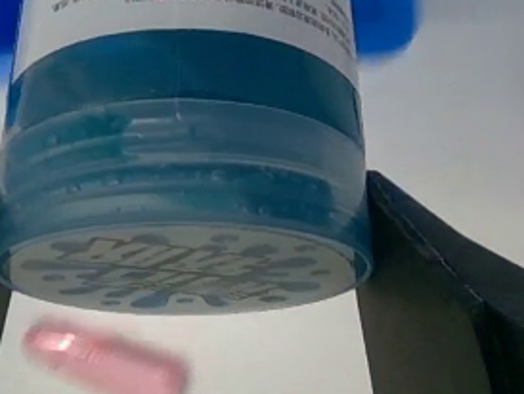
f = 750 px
Guess the length of the pink capsule. Answer: Looks like 8.5 cm.
